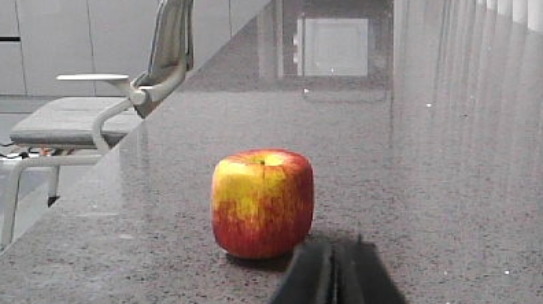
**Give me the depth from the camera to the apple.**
42.2cm

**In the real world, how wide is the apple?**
6.7cm

